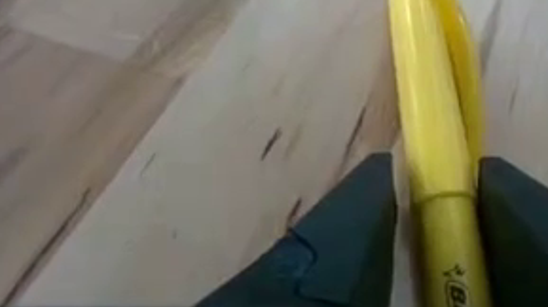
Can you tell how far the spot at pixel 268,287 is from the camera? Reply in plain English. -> That's 6.6 cm.
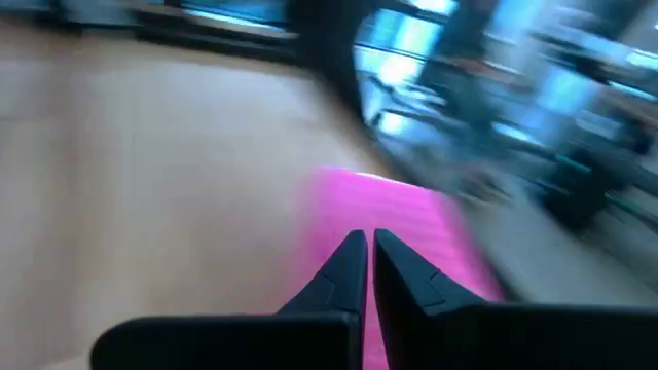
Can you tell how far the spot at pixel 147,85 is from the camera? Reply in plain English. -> That's 38.7 cm.
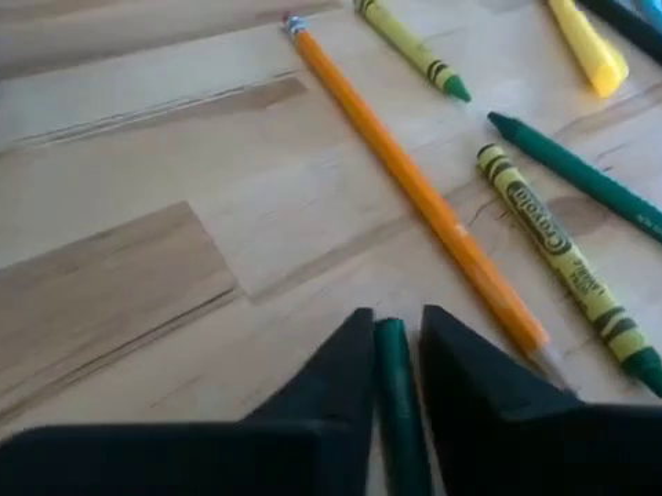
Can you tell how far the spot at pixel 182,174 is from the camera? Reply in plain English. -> That's 12.8 cm.
